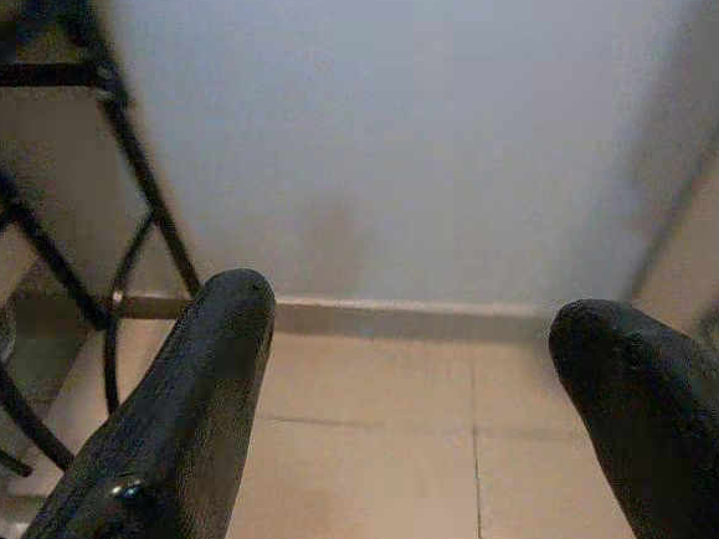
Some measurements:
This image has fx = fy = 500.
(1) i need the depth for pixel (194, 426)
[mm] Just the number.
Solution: 61
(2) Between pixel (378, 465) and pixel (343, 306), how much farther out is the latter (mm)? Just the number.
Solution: 125
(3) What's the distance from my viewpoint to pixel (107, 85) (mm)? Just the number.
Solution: 561
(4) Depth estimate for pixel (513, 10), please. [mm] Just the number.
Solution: 498
